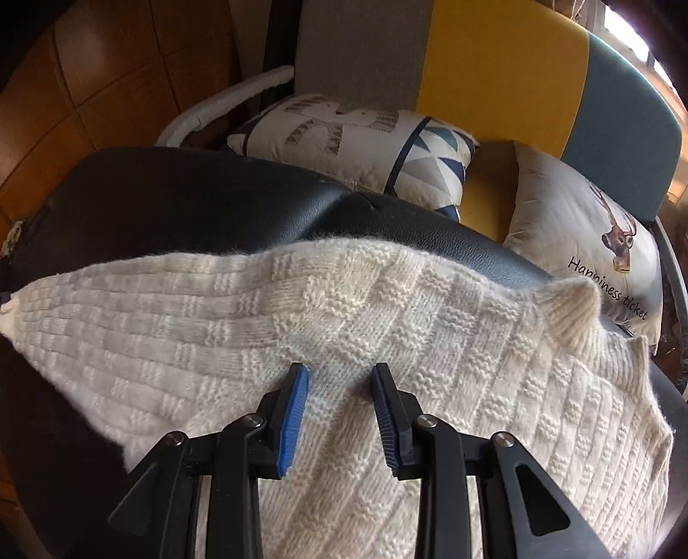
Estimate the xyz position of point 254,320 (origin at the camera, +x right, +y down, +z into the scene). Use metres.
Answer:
(-0.050, 0.012, 0.151)

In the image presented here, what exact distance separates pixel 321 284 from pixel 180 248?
165 millimetres

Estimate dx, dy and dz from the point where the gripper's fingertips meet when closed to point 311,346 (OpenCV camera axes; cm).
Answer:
(-1.5, -1.2, 0.9)

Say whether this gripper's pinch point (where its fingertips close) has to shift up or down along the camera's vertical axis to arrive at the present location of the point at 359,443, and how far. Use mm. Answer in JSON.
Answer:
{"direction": "down", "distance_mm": 31}

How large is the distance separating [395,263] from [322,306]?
4.9 centimetres

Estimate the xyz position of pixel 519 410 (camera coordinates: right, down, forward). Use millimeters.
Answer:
(103, 63, 114)

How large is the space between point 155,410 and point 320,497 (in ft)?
0.397

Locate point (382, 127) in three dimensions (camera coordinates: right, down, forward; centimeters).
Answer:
(9.3, -36.4, 46.8)

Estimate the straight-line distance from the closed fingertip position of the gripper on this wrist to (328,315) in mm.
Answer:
32

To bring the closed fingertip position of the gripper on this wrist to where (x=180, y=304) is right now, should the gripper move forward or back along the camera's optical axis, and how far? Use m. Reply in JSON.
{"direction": "forward", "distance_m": 0.042}

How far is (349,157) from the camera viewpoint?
432 mm

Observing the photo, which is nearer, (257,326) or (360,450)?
(360,450)

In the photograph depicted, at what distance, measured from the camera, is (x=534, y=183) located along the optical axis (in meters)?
0.381

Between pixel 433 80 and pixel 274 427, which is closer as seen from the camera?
pixel 274 427

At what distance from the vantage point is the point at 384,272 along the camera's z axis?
0.491 feet

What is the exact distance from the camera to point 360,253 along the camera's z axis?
0.153 meters

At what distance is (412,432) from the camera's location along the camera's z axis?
0.076m

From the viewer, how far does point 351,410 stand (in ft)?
0.393

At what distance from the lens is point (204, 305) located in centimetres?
16.6

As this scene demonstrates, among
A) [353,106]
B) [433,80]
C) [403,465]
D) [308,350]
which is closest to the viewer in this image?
[403,465]

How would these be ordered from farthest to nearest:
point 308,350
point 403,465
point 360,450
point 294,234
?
1. point 294,234
2. point 308,350
3. point 360,450
4. point 403,465

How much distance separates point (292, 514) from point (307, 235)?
202mm

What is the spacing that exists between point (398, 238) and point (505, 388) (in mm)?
139

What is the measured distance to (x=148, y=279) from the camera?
184 millimetres

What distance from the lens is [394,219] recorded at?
0.718 ft

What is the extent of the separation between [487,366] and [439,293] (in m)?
0.052

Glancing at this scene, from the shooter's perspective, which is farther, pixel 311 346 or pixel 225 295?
pixel 225 295
